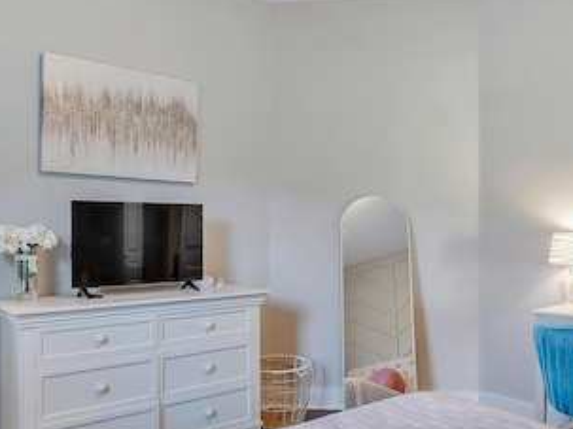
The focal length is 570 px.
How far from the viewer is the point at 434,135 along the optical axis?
3.74 metres

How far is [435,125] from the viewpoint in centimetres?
374

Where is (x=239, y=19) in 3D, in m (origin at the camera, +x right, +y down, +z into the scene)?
(-0.31, -1.24, 3.67)

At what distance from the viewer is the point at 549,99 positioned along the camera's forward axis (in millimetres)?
3374

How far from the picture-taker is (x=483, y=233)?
363 cm

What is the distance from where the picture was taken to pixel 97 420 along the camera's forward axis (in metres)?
2.41

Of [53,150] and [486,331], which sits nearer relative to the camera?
[53,150]

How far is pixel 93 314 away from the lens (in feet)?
7.94

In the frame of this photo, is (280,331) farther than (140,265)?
Yes

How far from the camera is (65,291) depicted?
111 inches

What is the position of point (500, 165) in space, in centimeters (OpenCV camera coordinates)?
(132, -30, 358)

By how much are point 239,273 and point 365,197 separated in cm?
97

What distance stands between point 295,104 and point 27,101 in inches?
68.1

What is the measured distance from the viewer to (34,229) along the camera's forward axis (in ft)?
8.31

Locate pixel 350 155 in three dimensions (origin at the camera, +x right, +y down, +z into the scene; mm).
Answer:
(420, -383, 3807)

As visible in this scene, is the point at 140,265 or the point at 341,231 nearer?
the point at 140,265

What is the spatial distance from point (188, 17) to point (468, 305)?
249 centimetres

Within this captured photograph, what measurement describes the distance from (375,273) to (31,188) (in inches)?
83.3

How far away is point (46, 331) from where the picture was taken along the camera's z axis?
2.31 metres

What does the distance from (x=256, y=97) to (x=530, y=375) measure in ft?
7.91

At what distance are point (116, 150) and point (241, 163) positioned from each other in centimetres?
88
